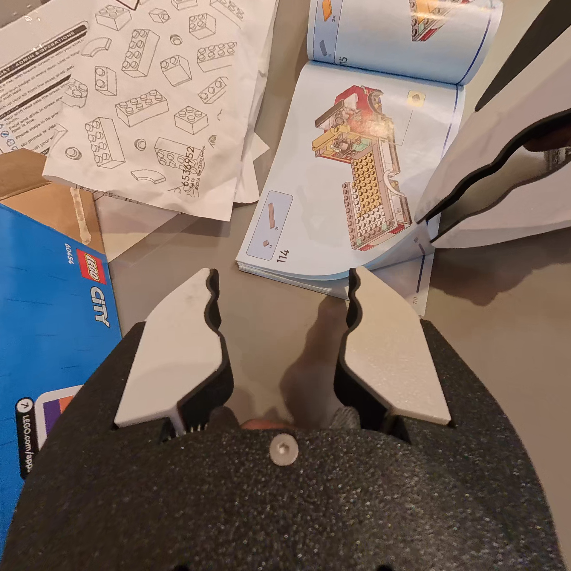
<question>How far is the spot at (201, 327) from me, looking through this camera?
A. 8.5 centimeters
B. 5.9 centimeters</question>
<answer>A</answer>
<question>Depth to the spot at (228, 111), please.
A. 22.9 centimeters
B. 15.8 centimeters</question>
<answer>B</answer>
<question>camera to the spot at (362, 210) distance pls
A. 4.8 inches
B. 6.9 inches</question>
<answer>B</answer>
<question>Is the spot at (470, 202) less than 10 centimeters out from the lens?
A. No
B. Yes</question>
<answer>A</answer>
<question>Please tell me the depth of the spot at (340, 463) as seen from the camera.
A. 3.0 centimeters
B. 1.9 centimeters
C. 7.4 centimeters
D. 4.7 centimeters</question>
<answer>D</answer>
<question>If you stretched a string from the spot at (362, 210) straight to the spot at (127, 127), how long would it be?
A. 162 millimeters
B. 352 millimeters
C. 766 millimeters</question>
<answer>A</answer>
